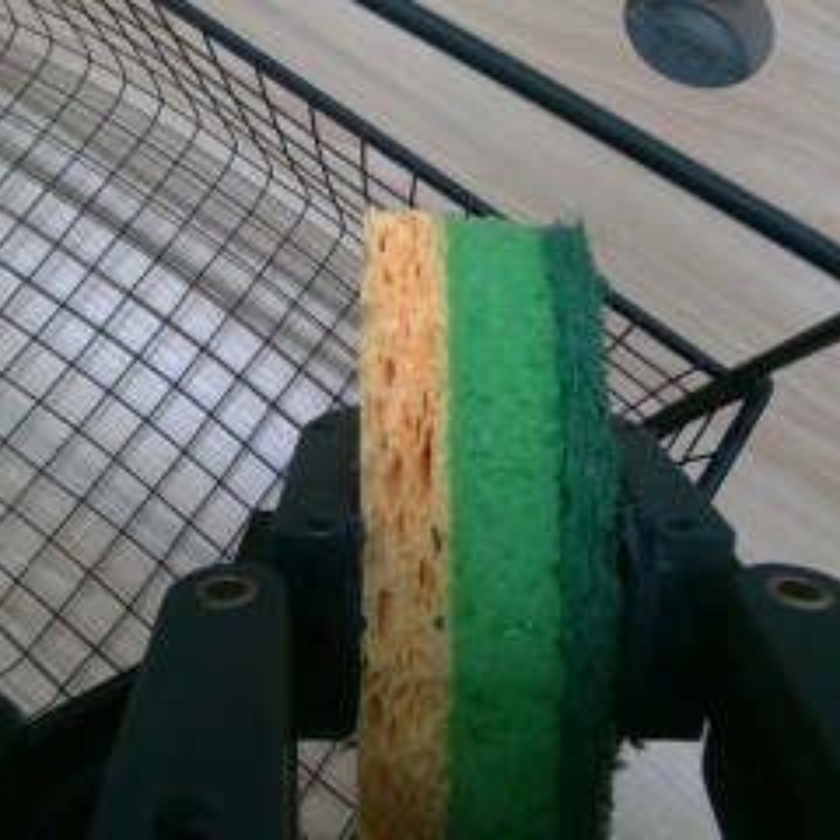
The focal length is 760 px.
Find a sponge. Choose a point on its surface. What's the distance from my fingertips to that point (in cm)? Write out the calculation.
Where the fingertips would meet: at (465, 463), depth ≈ 11.2 cm
Sponge: at (484, 421), depth ≈ 7.7 cm
Forward = object depth - fingertip depth = 7.7 - 11.2 = -3.5 cm
Right of the fingertips ≈ -0.1 cm
Down from the fingertips ≈ -0.6 cm
Distance = √(forward² + right² + down²) = √((-3.5)² + (-0.1)² + (-0.6)²) = 3.6 cm
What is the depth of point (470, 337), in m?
0.080
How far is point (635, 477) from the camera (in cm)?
8.6
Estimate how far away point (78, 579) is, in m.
0.194
